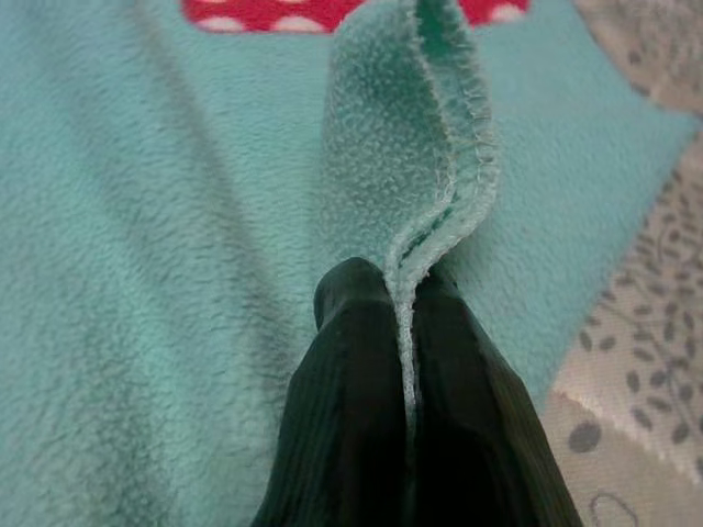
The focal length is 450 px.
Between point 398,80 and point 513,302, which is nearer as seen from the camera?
point 398,80

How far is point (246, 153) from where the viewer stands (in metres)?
0.109

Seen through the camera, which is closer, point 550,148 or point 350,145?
point 350,145

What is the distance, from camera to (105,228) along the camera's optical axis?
0.319 feet

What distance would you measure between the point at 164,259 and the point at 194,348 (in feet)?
0.069

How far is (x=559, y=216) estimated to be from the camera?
0.375ft

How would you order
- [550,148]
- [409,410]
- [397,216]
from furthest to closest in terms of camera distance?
[550,148], [397,216], [409,410]

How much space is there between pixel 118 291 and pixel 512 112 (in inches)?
4.33

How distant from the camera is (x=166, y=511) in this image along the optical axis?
7.8 centimetres

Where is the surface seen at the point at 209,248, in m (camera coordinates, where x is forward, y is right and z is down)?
(0.096, -0.031, -0.003)

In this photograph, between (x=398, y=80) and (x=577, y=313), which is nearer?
(x=398, y=80)

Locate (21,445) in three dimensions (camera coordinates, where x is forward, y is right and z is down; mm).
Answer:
(77, -57, 32)

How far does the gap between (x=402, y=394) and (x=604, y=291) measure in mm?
73

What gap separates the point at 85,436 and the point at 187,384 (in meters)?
0.019

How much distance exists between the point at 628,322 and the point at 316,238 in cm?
7.8

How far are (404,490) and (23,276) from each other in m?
0.084

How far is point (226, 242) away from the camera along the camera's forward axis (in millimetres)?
98

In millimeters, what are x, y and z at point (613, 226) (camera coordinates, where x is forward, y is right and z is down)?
(115, 68, -9)

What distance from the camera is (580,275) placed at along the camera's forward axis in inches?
4.34

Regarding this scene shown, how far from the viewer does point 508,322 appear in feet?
0.337

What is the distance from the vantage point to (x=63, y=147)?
103mm

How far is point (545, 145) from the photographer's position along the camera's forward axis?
12.2 centimetres

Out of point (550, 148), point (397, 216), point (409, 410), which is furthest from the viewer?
point (550, 148)
